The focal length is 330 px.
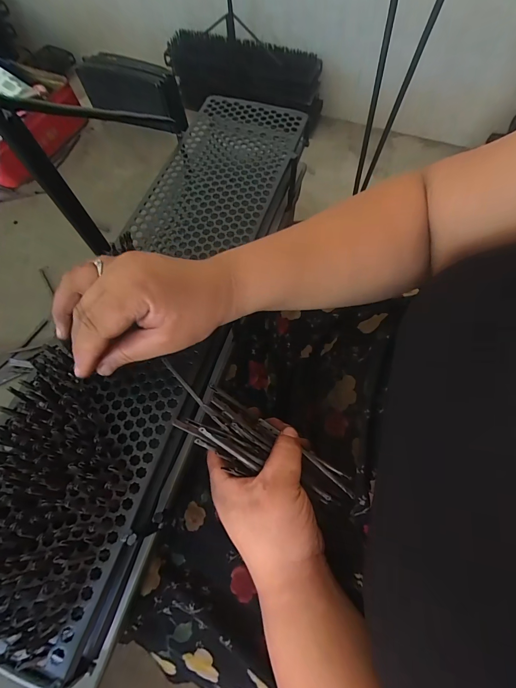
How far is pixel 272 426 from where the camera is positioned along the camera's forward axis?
27.9 centimetres

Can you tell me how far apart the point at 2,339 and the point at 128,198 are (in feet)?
0.868

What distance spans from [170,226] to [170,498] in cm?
28.5

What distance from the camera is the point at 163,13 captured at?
1138 mm

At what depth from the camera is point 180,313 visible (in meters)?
0.231

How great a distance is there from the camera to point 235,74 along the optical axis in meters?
1.132

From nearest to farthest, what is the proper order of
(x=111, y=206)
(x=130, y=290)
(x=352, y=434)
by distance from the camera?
1. (x=130, y=290)
2. (x=352, y=434)
3. (x=111, y=206)

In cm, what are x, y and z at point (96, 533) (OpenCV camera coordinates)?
(-12.1, 14.3, 24.5)

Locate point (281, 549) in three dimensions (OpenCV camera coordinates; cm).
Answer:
(1.5, 13.7, 21.8)

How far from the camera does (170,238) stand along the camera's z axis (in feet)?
1.153

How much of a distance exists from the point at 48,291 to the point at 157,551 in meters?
0.343

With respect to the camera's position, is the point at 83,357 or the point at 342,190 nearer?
the point at 83,357

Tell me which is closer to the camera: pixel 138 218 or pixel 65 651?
pixel 65 651

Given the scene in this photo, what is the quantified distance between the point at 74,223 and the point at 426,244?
0.320 meters

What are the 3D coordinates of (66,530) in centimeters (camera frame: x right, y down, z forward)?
(-14.2, 13.8, 24.2)

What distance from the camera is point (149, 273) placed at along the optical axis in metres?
0.214

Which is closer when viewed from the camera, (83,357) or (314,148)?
(83,357)

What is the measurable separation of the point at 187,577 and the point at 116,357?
0.794 ft

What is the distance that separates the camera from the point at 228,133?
0.411 metres

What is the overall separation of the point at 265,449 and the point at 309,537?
0.219 ft

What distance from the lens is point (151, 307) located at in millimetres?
219

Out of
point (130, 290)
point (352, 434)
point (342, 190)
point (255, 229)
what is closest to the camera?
point (130, 290)

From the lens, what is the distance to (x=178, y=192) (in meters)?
0.372
